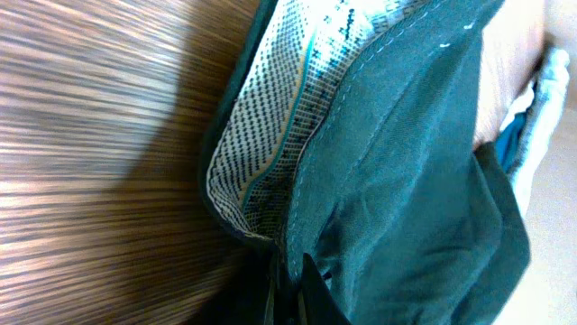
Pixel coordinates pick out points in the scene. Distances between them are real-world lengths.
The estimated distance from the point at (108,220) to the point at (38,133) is 1.0 in.
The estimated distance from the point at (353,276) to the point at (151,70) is 5.5 in.
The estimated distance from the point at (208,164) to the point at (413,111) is 4.9 in.
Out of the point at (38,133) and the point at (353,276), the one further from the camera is the point at (353,276).
